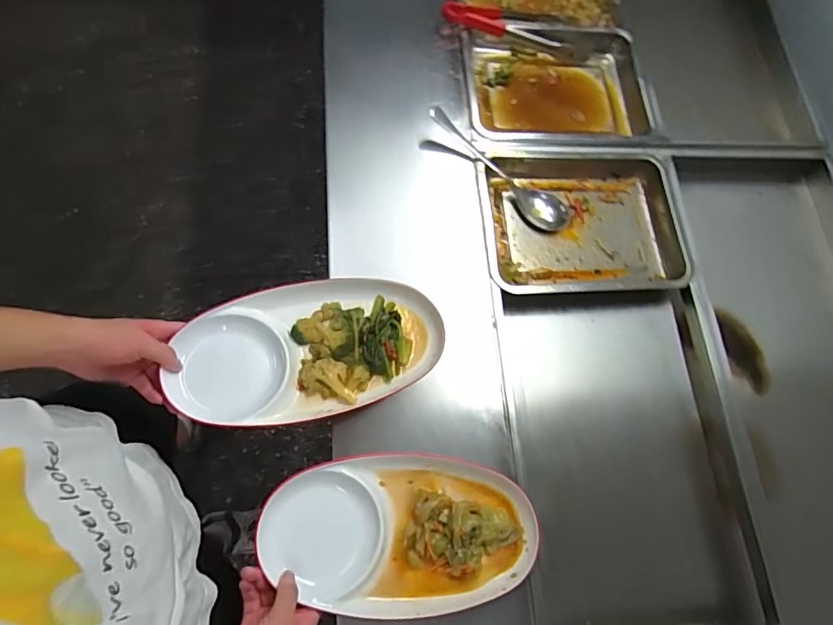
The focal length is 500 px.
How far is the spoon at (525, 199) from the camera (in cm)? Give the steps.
Opposite edges: (430, 115), (569, 222)
Real size across the view ~ 30.0 cm
Size in the image = sqrt((569 - 430)**2 + (222 - 115)**2) = 175 px
Distance = focal length * real size / size in the image = 500 * 30.0 / 175 = 85.7 cm
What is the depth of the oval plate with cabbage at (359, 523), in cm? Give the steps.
Opposite edges: (254, 535), (539, 535)
Real size across the view ~ 34.7 cm
Size in the image = 539 - 254 = 285 px
Distance = focal length * real size / size in the image = 500 * 34.7 / 285 = 60.9 cm
